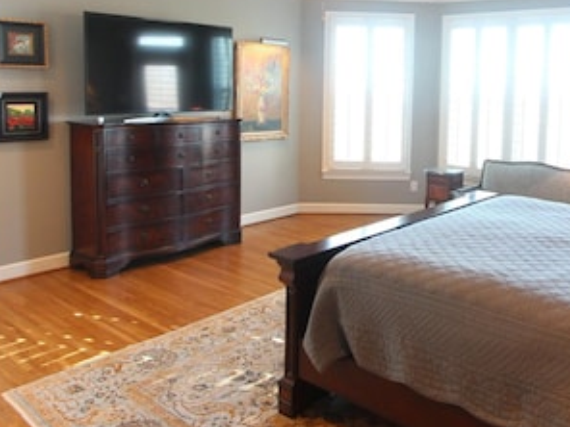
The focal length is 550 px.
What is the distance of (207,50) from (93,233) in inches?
72.9

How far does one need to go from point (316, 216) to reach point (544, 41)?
10.4ft

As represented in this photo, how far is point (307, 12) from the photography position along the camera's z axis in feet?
20.0

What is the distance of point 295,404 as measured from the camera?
108 inches

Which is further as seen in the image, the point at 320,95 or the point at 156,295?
the point at 320,95

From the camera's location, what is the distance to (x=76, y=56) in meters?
4.63

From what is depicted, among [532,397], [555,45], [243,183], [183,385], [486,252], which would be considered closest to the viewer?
[532,397]

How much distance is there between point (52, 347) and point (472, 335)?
2.51 meters

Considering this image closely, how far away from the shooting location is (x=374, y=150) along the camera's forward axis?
20.6ft

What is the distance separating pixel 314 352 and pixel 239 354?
2.90ft

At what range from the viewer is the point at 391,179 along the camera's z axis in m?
6.32

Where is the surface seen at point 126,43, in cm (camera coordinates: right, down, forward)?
(-126, -140, 462)

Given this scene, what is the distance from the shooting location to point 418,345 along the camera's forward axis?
2.20 meters

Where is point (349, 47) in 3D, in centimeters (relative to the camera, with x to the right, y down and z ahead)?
(74, -190, 607)

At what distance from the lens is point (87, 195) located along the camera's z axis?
460 centimetres

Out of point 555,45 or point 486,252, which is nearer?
point 486,252

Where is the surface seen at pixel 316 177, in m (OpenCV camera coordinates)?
(0.40, -0.43, 6.48)

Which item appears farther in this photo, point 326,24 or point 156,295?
point 326,24

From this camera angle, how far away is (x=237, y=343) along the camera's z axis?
136 inches

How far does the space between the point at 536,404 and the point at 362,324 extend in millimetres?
784

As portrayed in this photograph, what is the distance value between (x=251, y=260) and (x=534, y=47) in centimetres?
354

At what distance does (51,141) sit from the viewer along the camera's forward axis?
4643mm

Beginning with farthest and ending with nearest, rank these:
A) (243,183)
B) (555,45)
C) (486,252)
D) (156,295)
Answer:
1. (243,183)
2. (555,45)
3. (156,295)
4. (486,252)
